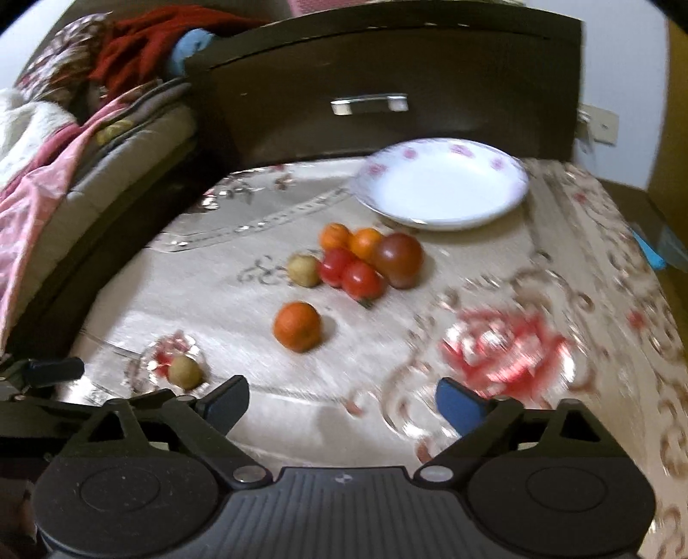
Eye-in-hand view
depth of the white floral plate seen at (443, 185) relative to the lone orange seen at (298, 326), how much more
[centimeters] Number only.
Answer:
11
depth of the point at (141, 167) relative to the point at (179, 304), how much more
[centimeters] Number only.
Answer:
5
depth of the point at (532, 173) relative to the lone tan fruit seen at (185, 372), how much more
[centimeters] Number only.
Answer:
10
